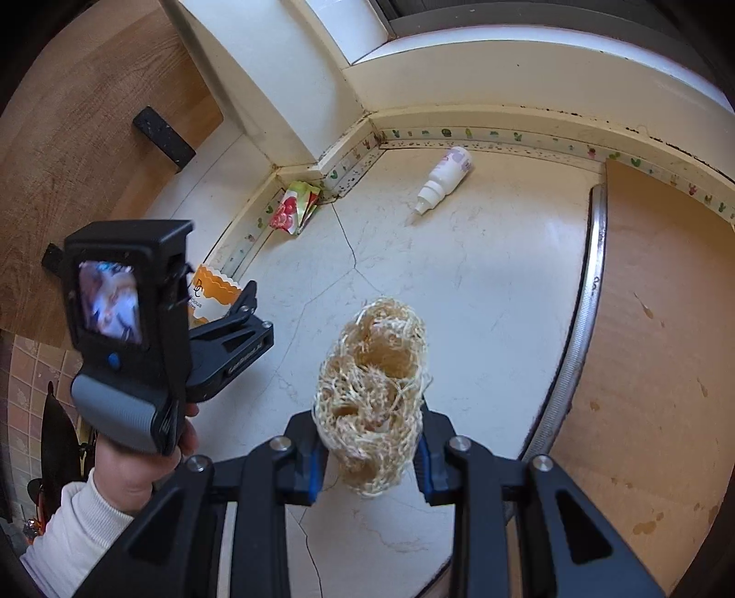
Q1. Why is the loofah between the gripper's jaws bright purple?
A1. The loofah is not purple; it is a pale straw colour.

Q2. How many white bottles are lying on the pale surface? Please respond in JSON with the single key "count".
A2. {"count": 1}

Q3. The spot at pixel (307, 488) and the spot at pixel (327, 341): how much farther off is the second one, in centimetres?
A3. 14.1 cm

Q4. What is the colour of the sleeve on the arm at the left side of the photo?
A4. White

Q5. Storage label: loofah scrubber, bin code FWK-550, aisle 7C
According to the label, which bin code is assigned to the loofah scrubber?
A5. FWK-550

